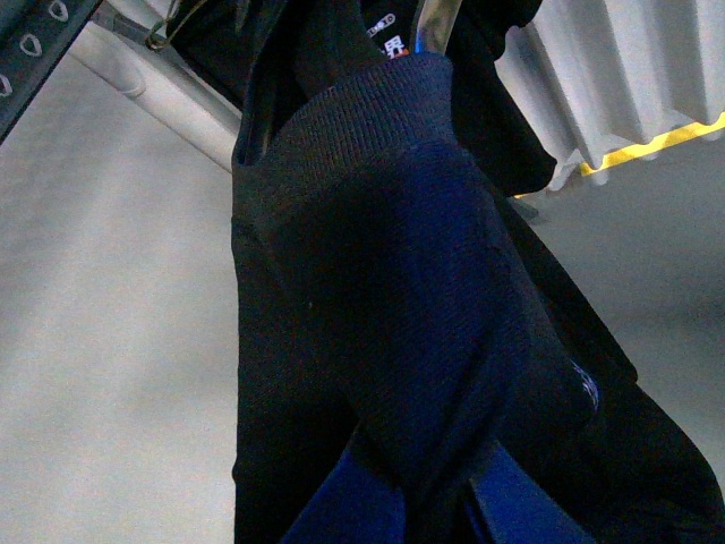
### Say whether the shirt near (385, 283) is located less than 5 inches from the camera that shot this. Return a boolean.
true

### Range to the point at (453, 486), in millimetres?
66 millimetres

